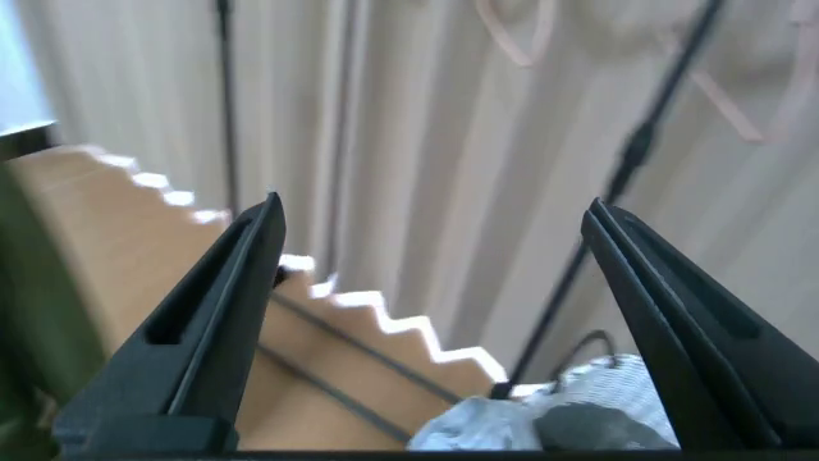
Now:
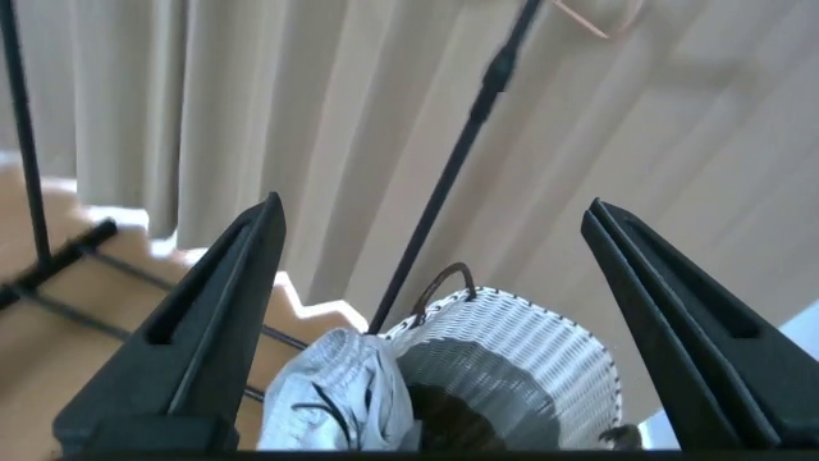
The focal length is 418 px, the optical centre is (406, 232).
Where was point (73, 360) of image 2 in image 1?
[258, 386]
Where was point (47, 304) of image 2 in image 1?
hidden
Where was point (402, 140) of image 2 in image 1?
[537, 198]
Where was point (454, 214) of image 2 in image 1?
[595, 269]
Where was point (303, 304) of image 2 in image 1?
[442, 349]
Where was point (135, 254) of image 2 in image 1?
[301, 296]
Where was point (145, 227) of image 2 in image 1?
[310, 272]
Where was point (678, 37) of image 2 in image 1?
out of view
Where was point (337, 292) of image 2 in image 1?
[473, 339]
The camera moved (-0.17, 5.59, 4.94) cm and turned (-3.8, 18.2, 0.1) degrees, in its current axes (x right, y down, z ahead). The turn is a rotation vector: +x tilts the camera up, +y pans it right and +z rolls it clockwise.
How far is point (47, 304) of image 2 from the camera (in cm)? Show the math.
Match in image 1: hidden, so can't triangulate
Estimated depth ≈ 84.0 cm
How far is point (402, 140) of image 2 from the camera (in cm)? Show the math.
Match in image 1: (537, 198)
Lens distortion: small
With the camera's turn undone = (537, 198) rotated by (3.8, -18.2, -0.1) degrees = (400, 172)
Shift in y = 172 − 140 = 32 px
Pixels from centre = 172 − 232 = -60 px
Depth = (focal length × move down − pixels from centre × move ahead) ÷ shift = (418 × 5.59 − (-60) × 4.94) ÷ 32 = (2336.62 − (-296.4)) ÷ 32 = 2633.02 ÷ 32 = 82.3 cm
